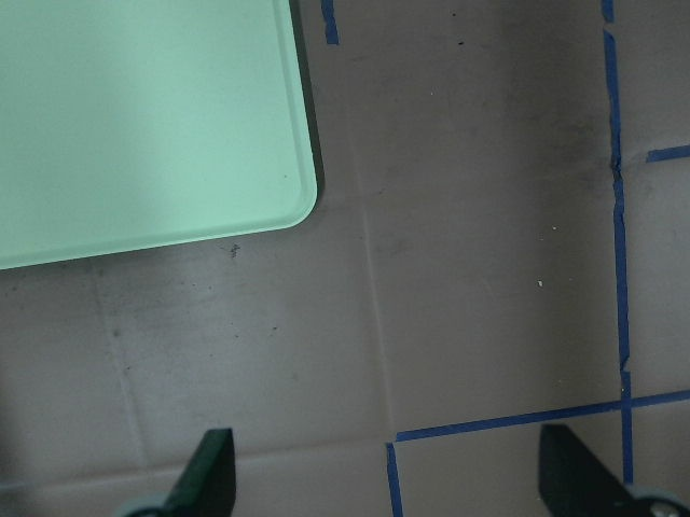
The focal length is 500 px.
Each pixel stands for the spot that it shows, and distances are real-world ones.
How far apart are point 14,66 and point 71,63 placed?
0.161 ft

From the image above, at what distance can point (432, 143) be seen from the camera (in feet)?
1.459

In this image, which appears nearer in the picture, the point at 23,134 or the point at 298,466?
the point at 23,134

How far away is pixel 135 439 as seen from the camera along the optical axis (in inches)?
19.27

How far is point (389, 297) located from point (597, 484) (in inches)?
14.08

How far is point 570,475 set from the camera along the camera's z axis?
0.125 metres

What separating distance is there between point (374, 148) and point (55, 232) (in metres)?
0.297

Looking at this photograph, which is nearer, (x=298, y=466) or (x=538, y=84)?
(x=538, y=84)

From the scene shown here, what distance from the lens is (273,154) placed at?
442 mm

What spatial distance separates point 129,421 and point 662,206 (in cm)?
54.7

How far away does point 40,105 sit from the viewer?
0.428 metres

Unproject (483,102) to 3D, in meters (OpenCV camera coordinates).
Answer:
(0.116, -0.134, 0.439)

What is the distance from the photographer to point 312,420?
491 mm

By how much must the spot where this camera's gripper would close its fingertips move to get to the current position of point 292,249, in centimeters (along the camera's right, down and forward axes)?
(-6.5, -6.5, 29.9)

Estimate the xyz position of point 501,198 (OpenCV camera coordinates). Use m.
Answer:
(0.137, -0.051, 0.456)

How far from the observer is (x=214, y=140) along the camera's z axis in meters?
0.439

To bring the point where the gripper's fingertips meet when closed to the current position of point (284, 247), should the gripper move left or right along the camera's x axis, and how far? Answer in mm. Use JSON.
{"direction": "left", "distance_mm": 73}

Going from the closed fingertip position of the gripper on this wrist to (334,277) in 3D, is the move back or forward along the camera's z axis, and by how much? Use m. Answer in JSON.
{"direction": "forward", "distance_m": 0.305}

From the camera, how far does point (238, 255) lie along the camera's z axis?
1.505 feet

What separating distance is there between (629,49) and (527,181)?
5.59 inches

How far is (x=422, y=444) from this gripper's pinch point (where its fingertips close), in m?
0.368

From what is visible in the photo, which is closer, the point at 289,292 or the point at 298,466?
the point at 289,292

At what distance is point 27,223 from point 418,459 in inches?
17.02

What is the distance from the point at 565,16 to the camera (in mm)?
428

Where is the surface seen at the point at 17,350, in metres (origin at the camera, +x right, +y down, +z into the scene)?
(-0.316, 0.091, 0.469)
